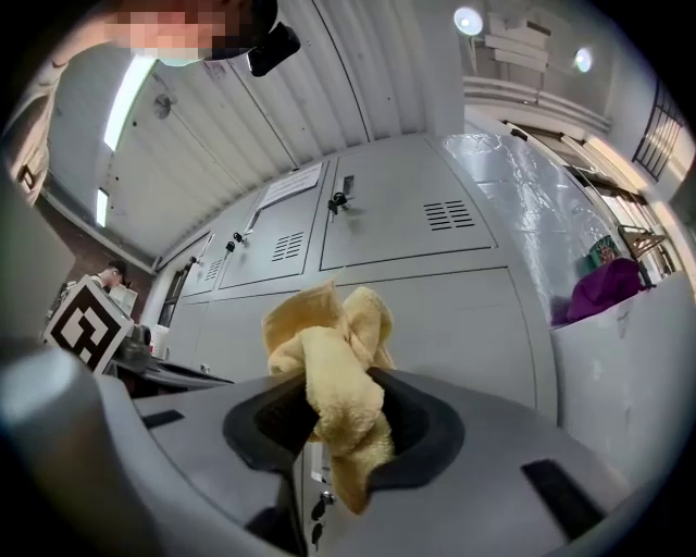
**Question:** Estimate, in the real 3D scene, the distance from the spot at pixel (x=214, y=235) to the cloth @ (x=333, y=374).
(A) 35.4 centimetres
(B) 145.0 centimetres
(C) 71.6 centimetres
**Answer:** C

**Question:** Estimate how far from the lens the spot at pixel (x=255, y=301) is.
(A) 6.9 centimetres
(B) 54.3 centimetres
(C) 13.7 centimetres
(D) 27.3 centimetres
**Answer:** D

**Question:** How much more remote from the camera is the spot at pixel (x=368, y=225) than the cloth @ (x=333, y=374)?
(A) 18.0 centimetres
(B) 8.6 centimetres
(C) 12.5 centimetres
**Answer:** A

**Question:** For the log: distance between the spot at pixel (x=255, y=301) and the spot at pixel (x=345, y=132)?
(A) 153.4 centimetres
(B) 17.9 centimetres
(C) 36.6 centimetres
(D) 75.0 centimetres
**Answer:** A

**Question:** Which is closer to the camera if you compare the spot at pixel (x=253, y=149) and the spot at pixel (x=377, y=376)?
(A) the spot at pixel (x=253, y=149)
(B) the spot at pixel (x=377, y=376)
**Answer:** B

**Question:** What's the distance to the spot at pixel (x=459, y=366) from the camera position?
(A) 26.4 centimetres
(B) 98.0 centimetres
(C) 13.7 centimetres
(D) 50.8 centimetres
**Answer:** C

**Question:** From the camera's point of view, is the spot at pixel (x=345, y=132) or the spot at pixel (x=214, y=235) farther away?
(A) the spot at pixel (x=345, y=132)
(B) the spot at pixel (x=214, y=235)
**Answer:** A

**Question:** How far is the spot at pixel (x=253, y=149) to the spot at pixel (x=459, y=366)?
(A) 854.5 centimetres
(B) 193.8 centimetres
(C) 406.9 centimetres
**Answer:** B

